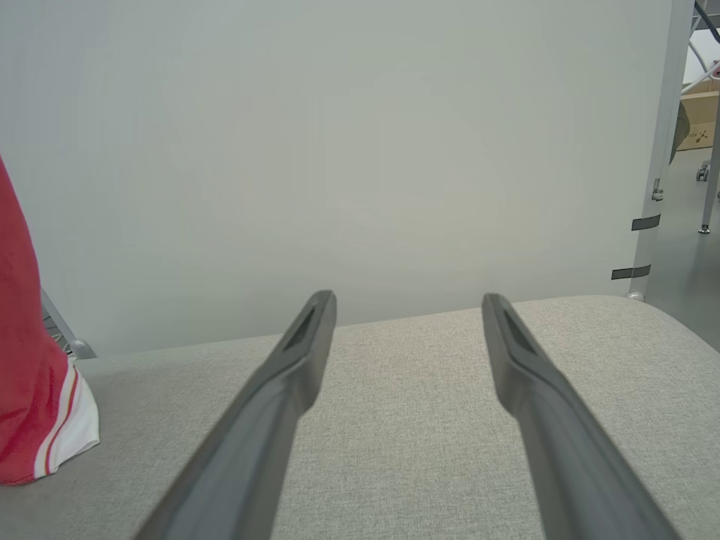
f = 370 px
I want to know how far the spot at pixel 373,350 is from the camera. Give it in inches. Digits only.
16.9
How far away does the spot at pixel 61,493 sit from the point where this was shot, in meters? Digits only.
0.328
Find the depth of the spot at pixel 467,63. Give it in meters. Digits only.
0.495
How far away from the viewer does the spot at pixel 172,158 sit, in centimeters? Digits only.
62.2
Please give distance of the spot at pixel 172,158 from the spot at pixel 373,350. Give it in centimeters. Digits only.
46.4
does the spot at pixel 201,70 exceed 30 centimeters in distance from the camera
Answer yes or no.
yes
